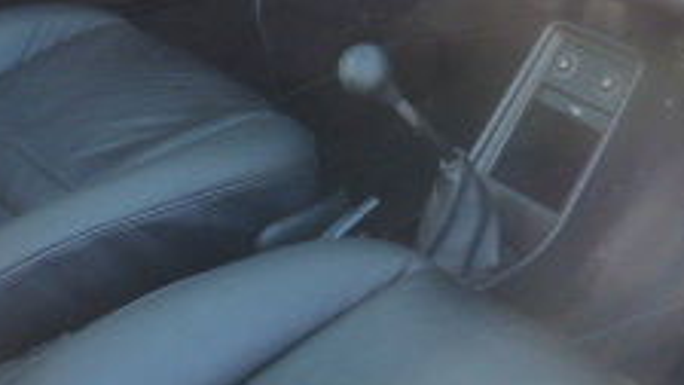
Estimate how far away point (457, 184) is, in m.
1.465
